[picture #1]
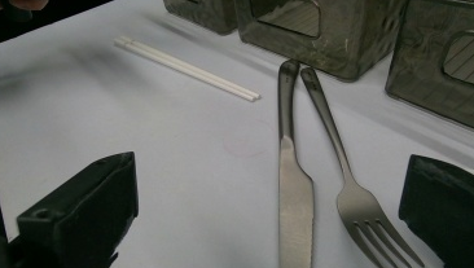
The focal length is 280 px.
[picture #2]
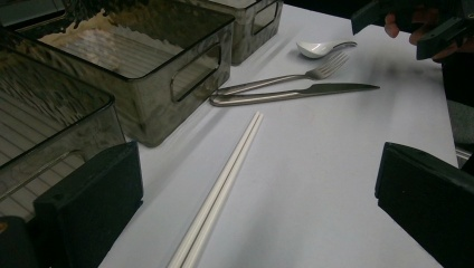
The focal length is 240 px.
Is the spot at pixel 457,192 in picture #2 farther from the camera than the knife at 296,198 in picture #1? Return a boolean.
false
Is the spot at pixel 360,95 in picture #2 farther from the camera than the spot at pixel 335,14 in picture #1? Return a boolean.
true
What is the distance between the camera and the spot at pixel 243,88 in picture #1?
259 millimeters
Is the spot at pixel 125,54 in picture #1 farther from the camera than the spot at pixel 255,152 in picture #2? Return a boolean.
true
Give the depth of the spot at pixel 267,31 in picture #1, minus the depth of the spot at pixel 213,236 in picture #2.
101 millimeters
